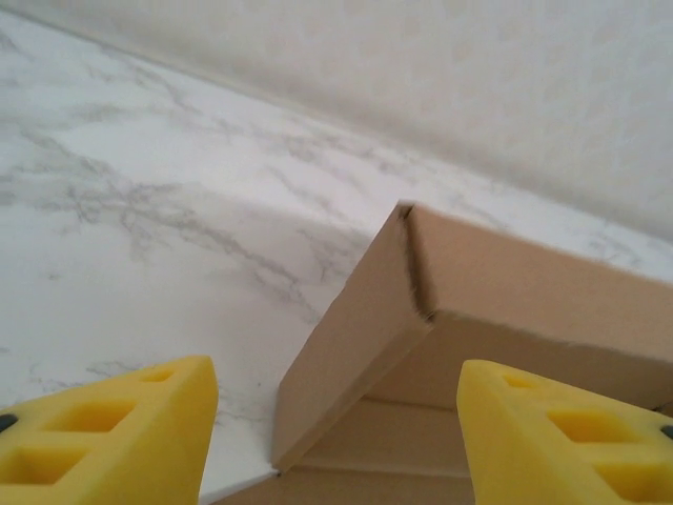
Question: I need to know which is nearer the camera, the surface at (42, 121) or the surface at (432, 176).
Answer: Of the surface at (42, 121) and the surface at (432, 176), the shallower in depth is the surface at (42, 121).

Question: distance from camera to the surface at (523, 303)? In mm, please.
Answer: Along the camera's viewing axis, the surface at (523, 303) is 145mm out.

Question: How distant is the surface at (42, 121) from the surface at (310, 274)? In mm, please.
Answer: Taking depth into account, the surface at (310, 274) and the surface at (42, 121) are 248mm apart.

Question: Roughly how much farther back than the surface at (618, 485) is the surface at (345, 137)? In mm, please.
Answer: The camera's distance to the surface at (345, 137) is greater than its distance to the surface at (618, 485) by 418mm.

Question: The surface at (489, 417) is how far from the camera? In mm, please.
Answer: In this image, the depth of the surface at (489, 417) is roughly 78mm.

